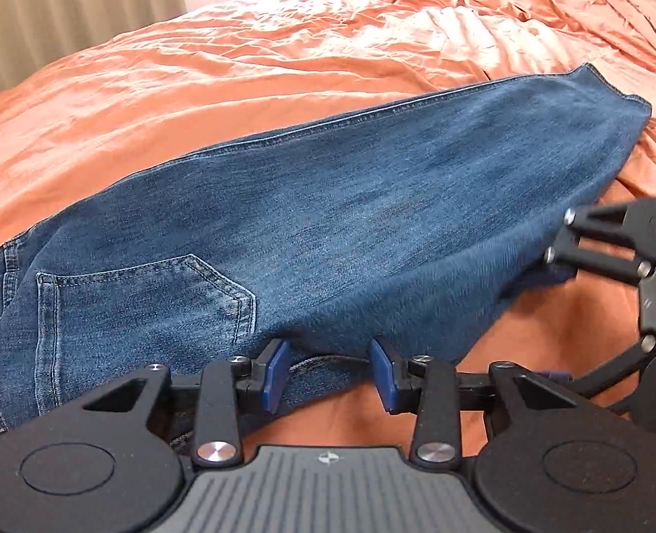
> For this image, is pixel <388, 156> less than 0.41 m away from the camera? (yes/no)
Yes
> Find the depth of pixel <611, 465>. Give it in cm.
4.6 cm
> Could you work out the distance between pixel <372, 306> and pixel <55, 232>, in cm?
22.9 cm
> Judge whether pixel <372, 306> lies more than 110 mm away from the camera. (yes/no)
Yes
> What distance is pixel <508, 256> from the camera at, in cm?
20.8 cm
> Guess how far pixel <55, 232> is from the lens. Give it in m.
0.219 m
